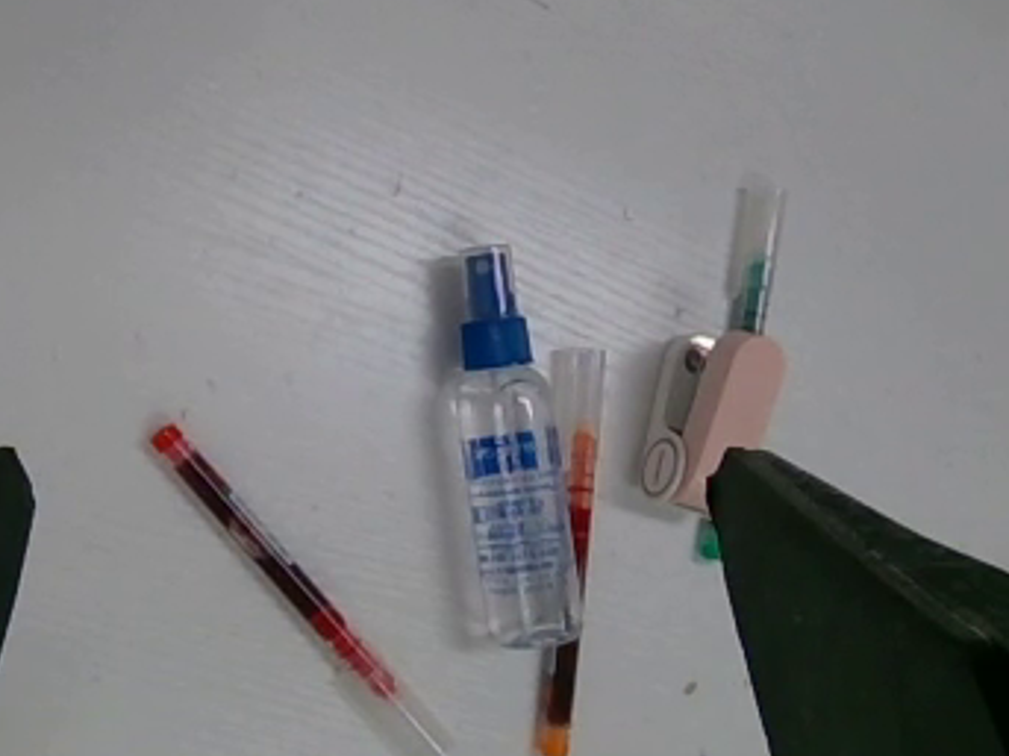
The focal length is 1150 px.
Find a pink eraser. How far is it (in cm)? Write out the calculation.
Pixel: (742, 375)
Opposite edges: (689, 410), (765, 433)
Span in the image = √((765 − 689)² + (433 − 410)²) = 79 px
Actual span ≈ 2.7 cm
Distance = focal length × actual span / span in the image = 1150 × 2.7 / 79 = 39.3 cm
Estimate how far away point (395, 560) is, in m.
0.38
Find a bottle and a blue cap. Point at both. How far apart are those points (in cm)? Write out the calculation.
Bottle: at (519, 548), depth ≈ 36.9 cm
Blue cap: at (495, 336), depth ≈ 37.3 cm
Difference in the image plane ≈ 6.8 cm
Depth difference = 37.3 − 36.9 = 0.4 cm
Total distance = √(difference in the image plane² + depth difference²) = √(6.8² + 0.4²) = 6.8 cm
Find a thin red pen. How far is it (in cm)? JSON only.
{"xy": [389, 704], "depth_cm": 37.6}
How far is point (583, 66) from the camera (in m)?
0.42
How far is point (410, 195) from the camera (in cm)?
39.0
